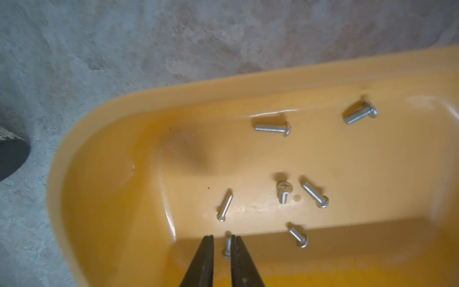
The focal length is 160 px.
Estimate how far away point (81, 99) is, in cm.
10.9
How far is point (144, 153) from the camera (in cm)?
10.5
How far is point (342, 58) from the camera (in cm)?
9.4
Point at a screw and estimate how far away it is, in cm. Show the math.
Position in the image: (284, 129)
Edges: (261, 131), (291, 128)
Size in pixels = √((291 − 261)² + (131 − 128)²) = 30 px
Actual size ≈ 1.9 cm
Distance from the camera = focal length × actual size ÷ size in pixels = 160 × 1.9 ÷ 30 = 10.1 cm
